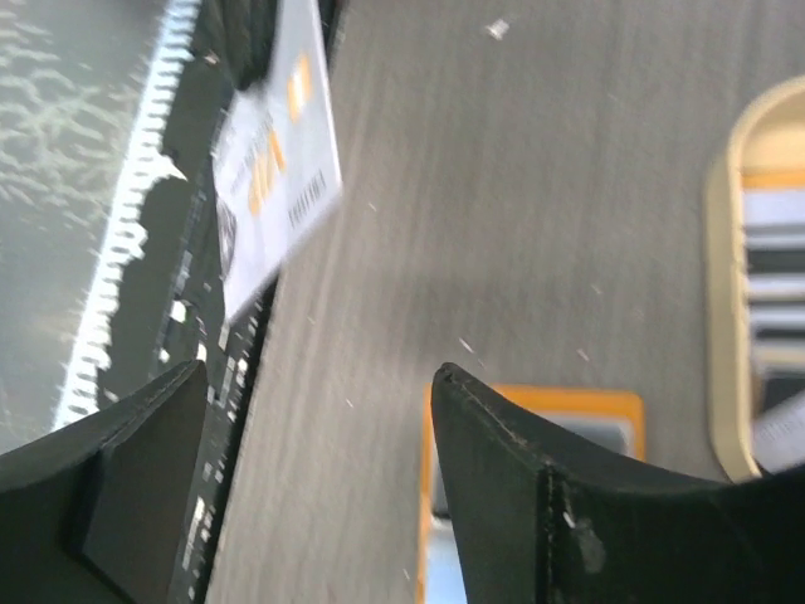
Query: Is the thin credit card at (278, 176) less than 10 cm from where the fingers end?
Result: Yes
